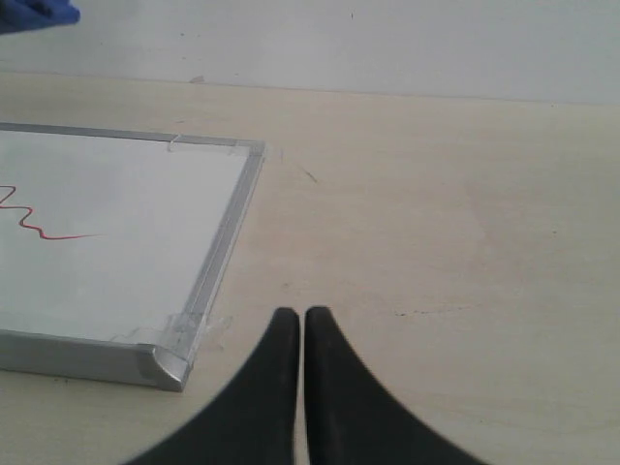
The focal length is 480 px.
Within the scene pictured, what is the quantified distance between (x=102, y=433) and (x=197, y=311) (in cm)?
9.4

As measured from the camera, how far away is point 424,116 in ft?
1.97

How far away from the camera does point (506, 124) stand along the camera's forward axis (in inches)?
22.92

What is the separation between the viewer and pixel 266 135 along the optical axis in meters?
0.55

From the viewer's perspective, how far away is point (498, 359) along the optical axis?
0.31 m

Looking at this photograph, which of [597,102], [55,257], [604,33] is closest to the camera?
[55,257]

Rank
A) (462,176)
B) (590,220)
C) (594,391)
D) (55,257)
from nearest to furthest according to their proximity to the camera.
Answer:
(594,391)
(55,257)
(590,220)
(462,176)

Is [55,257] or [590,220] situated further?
[590,220]

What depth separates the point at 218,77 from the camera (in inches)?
26.24

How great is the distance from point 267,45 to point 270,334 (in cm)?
58.9

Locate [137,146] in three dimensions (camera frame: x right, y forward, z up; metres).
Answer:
(-0.188, 0.525, 0.072)

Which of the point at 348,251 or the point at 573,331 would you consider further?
the point at 348,251

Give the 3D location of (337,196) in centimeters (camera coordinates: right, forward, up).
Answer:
(2.8, 45.8, 1.6)

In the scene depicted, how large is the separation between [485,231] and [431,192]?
6.8 cm

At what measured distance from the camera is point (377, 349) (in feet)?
1.03

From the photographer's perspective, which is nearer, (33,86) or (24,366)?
(24,366)

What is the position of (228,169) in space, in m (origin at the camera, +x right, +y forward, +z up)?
(-0.083, 0.492, 0.045)

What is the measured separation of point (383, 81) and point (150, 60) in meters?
0.32

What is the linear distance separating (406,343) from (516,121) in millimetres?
386

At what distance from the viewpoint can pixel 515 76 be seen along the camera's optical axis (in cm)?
61.7

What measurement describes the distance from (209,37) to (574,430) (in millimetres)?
581

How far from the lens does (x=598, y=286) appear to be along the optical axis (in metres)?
0.36

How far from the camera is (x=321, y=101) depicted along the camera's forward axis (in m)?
0.63
